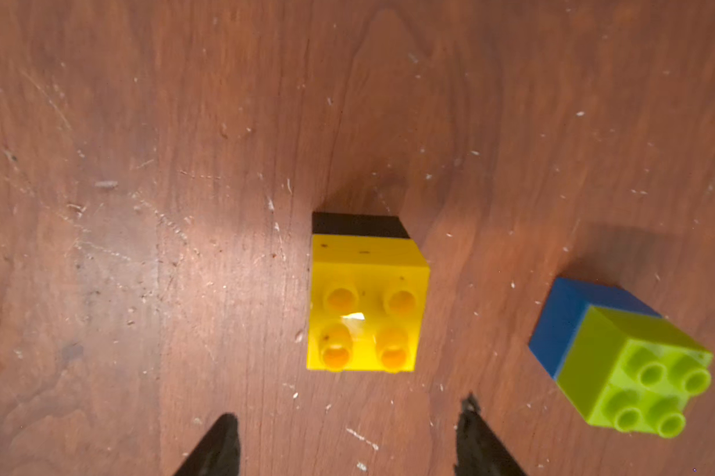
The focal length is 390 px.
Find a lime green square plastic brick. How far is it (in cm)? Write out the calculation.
Pixel: (632, 374)
Opposite edges: (612, 428), (661, 318)
Span in pixels = sqrt((661 - 612)^2 + (428 - 318)^2) = 120 px
Real span ≈ 4.0 cm
Distance = focal length * real span / span in pixels = 390 * 4.0 / 120 = 13.0 cm
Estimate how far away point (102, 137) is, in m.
0.122
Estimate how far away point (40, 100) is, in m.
0.117
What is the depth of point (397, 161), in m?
0.133
